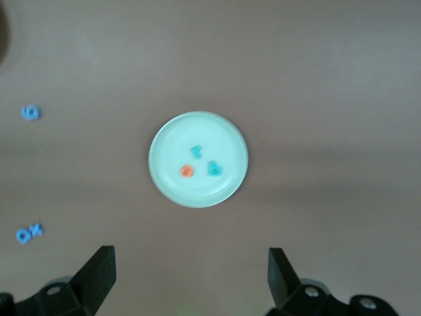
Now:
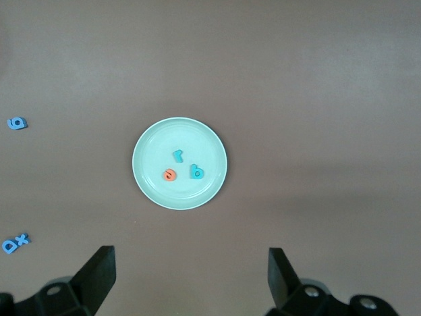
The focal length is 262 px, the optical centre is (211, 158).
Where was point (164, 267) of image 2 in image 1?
[178, 262]
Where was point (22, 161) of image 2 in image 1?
[36, 152]
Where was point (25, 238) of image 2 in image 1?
[39, 228]
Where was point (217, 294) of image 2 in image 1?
[229, 291]
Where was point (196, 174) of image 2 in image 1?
[214, 171]
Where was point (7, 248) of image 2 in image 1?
[21, 237]
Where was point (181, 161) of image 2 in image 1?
[199, 157]
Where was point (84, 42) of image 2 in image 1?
[102, 28]
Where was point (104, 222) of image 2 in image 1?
[118, 216]
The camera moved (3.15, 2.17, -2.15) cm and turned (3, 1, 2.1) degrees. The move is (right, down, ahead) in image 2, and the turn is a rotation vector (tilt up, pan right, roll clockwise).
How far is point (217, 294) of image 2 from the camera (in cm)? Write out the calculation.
Same point in image 1: (229, 291)
Lens distortion: small
Corrected for the turn = (229, 291) rotated by (-3, -1, -2.1) degrees = (230, 308)
Parallax in y = 308 - 294 = 14 px
Pixels from centre = 308 - 158 = 150 px
Depth = (focal length * move down - pixels from centre * move ahead) / parallax = (262 * 2.17 - 150 * (-2.15)) / 14 = (568.54 - (-322.5)) / 14 = 891.04 / 14 = 63.6 cm
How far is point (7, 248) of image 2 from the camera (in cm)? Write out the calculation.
Same point in image 1: (21, 237)
Lens distortion: small
Corrected for the turn = (21, 237) rotated by (-3, -1, -2.1) degrees = (14, 261)
Parallax in y = 261 - 248 = 13 px
Pixels from centre = 261 - 158 = 103 px
Depth = (focal length * move down - pixels from centre * move ahead) / parallax = (262 * 2.17 - 103 * (-2.15)) / 13 = (568.54 - (-221.45)) / 13 = 789.99 / 13 = 60.8 cm
